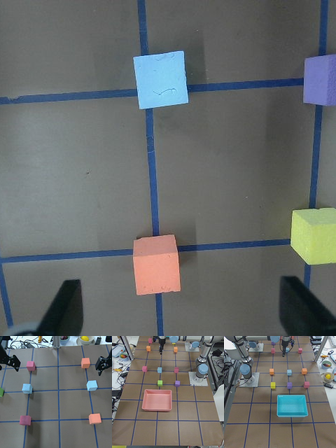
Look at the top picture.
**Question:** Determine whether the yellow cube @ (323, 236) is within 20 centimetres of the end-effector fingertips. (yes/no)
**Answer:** no

